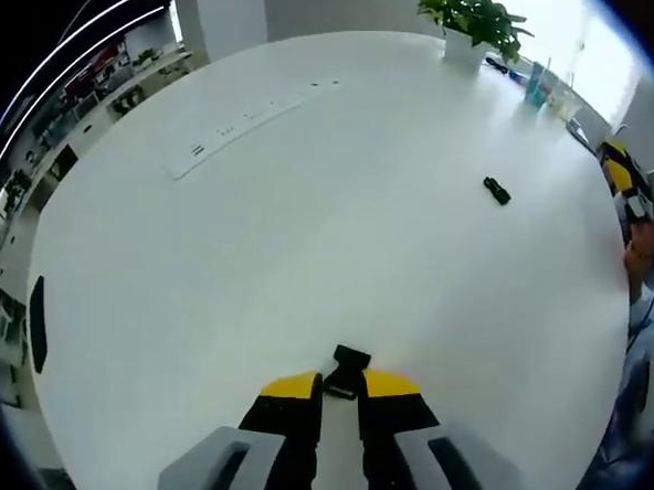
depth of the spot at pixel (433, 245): 15.6 cm
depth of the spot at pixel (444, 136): 23.2 cm
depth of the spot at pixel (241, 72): 39.6 cm
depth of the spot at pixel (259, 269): 15.0 cm
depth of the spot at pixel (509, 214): 17.2 cm
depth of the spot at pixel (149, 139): 27.3 cm
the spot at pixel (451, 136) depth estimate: 23.3 cm
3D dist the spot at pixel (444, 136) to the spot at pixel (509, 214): 12.1 cm
